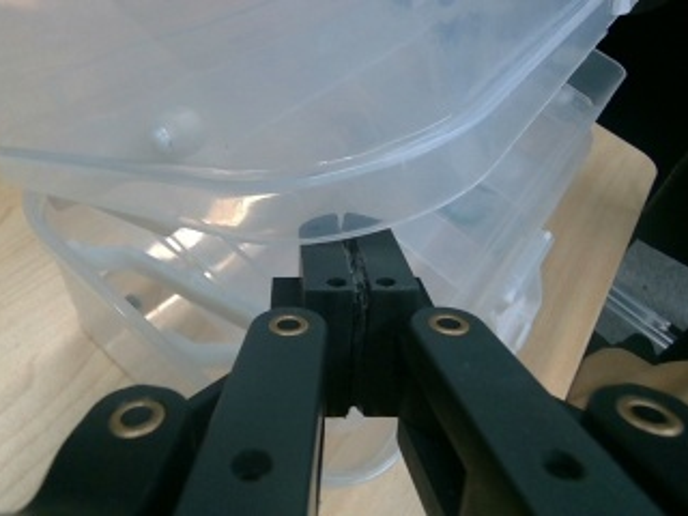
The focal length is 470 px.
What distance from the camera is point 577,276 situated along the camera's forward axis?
0.402 meters

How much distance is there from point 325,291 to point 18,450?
220 mm

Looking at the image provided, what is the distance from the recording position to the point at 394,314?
85 millimetres

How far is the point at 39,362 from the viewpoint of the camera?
239 millimetres

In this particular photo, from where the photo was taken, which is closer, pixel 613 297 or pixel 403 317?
pixel 403 317

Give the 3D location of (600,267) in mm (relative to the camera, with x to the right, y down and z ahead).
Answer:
(219, 8, 418)

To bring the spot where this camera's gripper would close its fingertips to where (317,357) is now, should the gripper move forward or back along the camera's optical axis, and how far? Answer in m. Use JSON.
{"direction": "back", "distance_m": 0.039}

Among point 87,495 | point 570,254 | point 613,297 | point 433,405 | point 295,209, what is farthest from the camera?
point 613,297

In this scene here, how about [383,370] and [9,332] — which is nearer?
[383,370]

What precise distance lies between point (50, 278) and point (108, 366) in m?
0.068

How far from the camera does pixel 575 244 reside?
425mm

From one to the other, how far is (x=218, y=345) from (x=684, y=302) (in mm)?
1578

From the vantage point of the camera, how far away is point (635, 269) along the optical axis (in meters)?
1.455

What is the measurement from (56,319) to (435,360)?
257 mm

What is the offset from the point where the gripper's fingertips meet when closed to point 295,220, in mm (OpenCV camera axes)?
(-7, -4, -2)

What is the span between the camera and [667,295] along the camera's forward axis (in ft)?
4.698

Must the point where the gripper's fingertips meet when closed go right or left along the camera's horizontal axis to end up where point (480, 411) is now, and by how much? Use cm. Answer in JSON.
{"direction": "right", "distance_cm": 2.1}

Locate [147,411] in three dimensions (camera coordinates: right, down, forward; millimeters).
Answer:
(-26, 20, 59)

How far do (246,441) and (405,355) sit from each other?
0.036 metres

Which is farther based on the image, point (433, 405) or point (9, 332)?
point (9, 332)

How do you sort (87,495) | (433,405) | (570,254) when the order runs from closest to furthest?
(87,495), (433,405), (570,254)

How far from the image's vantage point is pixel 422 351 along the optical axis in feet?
0.239

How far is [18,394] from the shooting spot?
0.228 m

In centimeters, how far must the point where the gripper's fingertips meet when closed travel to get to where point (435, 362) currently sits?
4.6

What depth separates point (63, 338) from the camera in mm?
249

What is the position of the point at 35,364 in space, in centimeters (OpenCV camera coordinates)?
(-16.7, 5.8, 23.8)

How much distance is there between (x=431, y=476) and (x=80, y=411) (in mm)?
225
